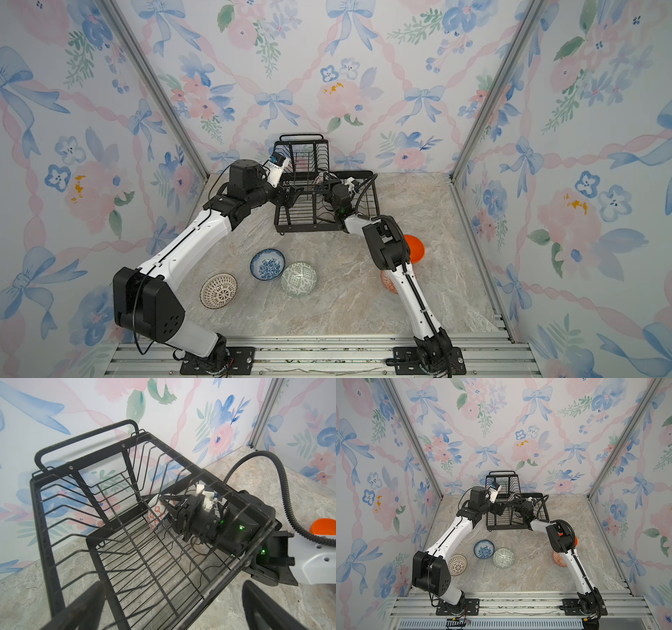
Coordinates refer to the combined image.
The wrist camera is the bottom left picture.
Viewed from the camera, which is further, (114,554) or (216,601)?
(114,554)

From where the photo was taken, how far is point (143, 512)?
0.42 m

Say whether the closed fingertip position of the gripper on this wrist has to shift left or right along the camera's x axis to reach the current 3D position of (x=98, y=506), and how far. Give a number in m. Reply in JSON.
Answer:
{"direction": "left", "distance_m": 0.157}

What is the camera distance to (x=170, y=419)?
0.41 meters

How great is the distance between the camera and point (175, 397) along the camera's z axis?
37.7 centimetres

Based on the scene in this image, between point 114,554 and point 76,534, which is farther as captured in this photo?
point 76,534

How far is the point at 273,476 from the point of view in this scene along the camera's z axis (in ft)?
1.79

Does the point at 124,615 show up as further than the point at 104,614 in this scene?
No

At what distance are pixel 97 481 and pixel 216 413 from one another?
17.25 inches

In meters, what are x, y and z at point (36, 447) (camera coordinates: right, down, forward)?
(-0.251, -0.102, 0.283)

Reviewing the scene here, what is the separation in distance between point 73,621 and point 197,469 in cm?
19.1

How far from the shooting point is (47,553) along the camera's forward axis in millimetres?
148

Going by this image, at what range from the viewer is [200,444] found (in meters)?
0.53

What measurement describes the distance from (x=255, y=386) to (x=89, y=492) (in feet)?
2.14

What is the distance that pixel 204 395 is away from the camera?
42.0 cm

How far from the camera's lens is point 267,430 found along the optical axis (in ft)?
2.12

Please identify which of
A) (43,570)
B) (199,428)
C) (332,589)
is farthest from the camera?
(199,428)

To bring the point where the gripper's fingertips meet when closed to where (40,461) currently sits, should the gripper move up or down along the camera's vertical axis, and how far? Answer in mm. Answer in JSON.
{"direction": "up", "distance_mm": 110}

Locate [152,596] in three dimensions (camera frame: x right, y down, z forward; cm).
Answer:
(-3.4, 20.4, 32.8)

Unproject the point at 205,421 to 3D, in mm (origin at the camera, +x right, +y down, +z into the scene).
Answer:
(132, -261, 484)

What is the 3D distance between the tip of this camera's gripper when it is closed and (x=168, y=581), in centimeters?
28.1

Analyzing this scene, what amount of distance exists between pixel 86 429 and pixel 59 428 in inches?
1.83

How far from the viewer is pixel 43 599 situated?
34.2 centimetres

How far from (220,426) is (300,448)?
359 mm

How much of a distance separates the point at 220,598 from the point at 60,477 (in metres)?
0.39

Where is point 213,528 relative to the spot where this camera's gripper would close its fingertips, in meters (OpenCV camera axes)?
(0.082, -0.010, 0.167)

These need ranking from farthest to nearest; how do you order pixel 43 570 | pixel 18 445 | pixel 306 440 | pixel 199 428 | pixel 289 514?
pixel 306 440, pixel 199 428, pixel 18 445, pixel 289 514, pixel 43 570
